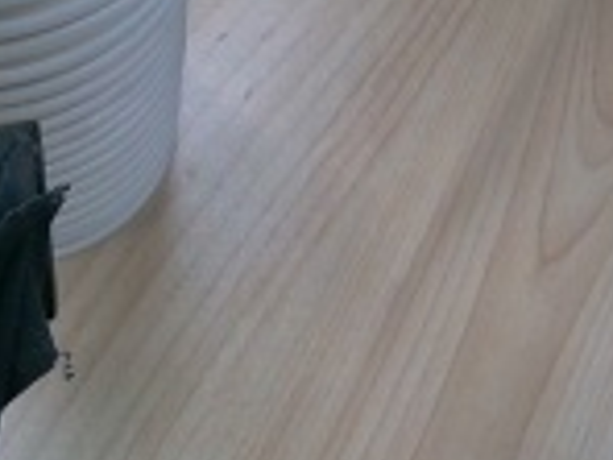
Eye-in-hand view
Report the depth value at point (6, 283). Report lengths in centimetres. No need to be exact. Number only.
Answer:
9
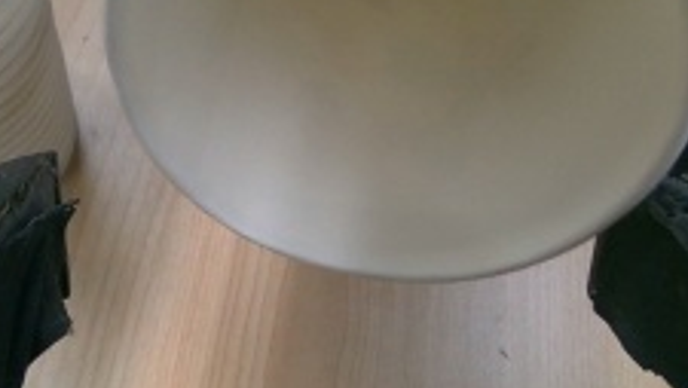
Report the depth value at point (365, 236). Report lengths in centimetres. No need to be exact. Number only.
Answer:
10
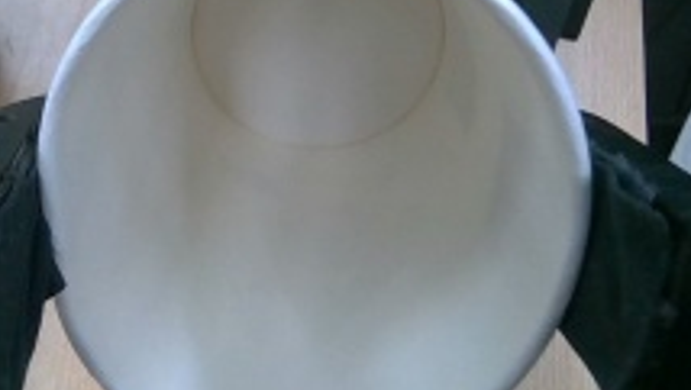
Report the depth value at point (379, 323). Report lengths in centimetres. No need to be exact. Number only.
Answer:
11
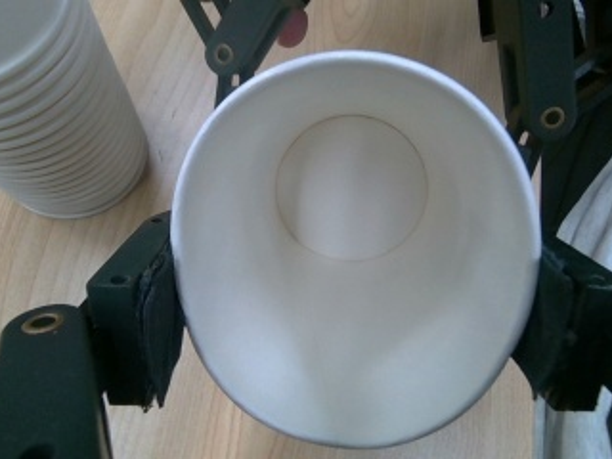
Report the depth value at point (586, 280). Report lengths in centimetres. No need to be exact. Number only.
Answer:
7
